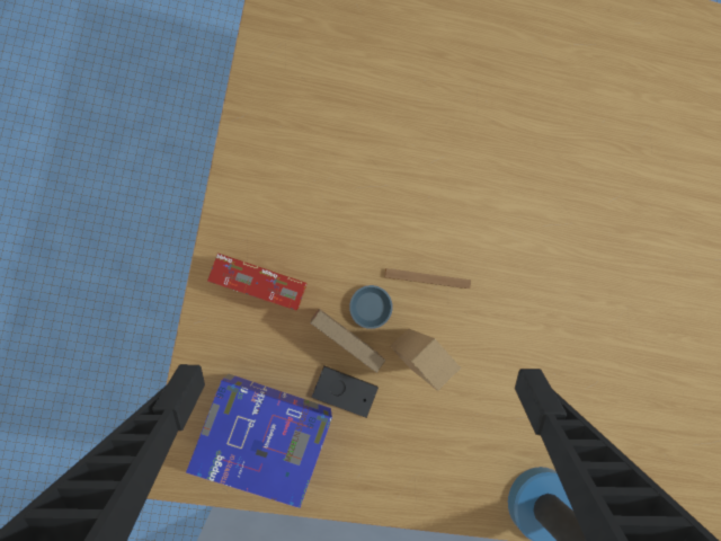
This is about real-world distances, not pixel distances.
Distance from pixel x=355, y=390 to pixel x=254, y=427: 12.8 centimeters
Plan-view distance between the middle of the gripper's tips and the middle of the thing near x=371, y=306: 5.8 centimeters
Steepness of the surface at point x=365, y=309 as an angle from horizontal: 0°
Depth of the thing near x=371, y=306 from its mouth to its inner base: 1.1 centimeters
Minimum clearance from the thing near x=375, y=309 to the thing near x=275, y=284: 5.9 centimeters
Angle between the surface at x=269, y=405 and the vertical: 89°
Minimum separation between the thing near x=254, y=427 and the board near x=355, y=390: 0.6 centimeters
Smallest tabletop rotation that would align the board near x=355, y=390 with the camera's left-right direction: 22°
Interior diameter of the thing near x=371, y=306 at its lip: 5.0 centimeters
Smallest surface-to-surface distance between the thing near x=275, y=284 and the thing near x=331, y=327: 2.0 centimeters
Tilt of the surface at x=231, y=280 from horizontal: 0°
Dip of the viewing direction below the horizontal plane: 83°
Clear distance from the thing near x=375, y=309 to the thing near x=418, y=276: 1.6 centimeters
